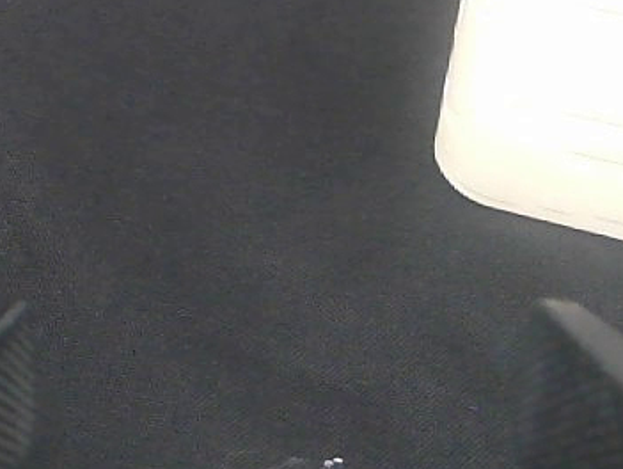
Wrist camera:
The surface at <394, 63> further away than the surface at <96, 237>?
Yes.

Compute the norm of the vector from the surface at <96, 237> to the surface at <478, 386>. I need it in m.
I get 0.172 m.

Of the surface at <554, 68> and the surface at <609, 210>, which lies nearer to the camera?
That's the surface at <554, 68>.

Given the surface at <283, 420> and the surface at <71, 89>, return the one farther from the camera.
That would be the surface at <71, 89>.

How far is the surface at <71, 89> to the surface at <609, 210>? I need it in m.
Around 0.258 m, point to point.

